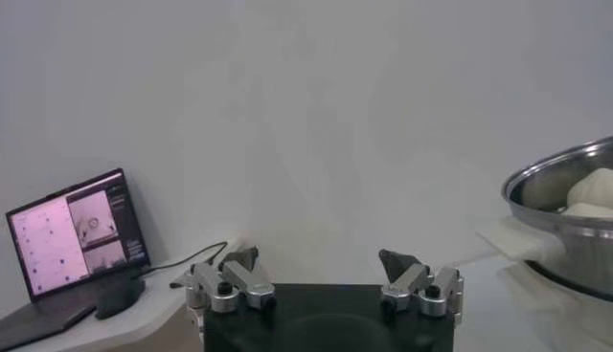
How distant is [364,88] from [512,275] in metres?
0.443

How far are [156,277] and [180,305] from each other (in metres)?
0.191

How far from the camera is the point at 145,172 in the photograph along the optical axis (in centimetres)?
77.6

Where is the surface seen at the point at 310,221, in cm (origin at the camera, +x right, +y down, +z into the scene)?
(0.6, 10.0, 72.0)

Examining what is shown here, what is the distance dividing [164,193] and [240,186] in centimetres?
20.2

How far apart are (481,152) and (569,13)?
29.5 centimetres

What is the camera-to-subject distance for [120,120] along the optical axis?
0.772 m

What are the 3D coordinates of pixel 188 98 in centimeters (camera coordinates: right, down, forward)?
(-28.1, -18.6, 73.5)

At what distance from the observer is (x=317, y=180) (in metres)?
0.706

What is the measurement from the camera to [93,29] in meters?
0.757

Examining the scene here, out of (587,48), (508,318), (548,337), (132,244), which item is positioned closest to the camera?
(548,337)

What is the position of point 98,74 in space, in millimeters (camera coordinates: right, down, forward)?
(-517, -255, 768)

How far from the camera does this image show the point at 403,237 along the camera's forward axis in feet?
2.260

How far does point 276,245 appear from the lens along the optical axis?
741 millimetres

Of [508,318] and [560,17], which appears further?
[560,17]

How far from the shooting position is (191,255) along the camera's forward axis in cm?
73.5

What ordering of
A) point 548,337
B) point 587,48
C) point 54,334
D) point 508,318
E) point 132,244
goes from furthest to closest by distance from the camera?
point 132,244, point 587,48, point 54,334, point 508,318, point 548,337

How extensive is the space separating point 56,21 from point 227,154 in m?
0.549

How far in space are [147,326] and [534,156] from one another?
749 mm

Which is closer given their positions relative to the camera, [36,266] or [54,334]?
[54,334]

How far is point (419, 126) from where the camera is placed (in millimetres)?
656

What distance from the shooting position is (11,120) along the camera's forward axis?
825mm

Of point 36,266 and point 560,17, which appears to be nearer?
point 560,17
